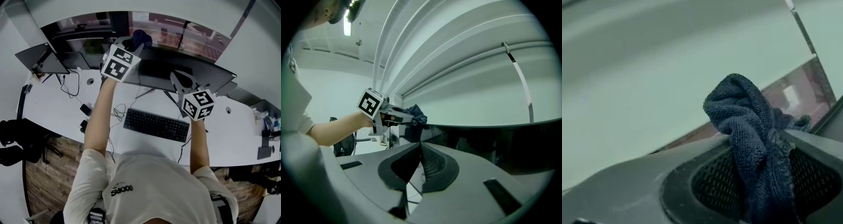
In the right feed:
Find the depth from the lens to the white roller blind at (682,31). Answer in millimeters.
507
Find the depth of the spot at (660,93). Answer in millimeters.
526
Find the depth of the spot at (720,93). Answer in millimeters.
121
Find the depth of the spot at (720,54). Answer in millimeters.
531
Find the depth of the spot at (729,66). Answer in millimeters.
539
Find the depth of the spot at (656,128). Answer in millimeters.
537
